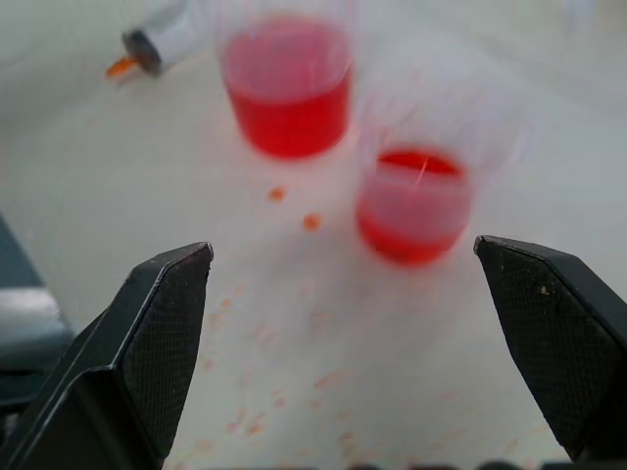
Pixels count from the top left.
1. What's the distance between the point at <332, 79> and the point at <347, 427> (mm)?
202 millimeters
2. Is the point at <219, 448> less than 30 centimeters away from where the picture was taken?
yes
